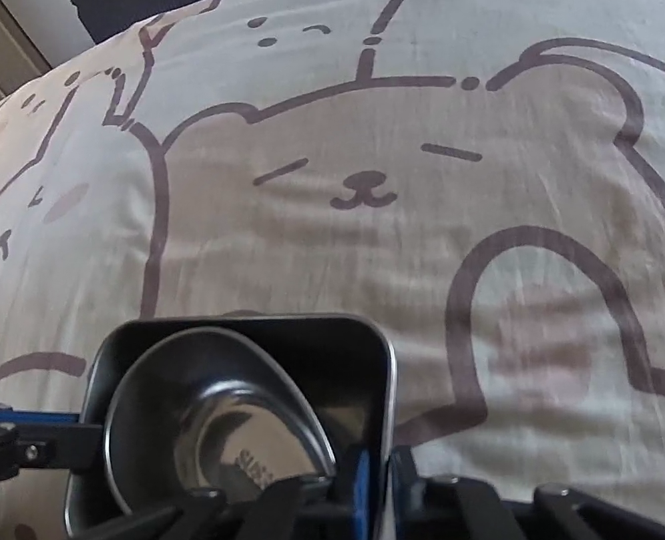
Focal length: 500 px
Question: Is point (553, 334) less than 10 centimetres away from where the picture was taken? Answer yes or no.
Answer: no

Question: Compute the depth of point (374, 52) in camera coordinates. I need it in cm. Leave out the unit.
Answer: 35

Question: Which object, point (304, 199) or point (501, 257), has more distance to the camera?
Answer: point (304, 199)

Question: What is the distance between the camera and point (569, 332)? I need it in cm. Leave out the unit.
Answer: 20

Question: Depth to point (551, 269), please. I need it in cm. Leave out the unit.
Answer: 22

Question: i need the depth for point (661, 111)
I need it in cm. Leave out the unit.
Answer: 25

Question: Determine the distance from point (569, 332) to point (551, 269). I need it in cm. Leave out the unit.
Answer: 3

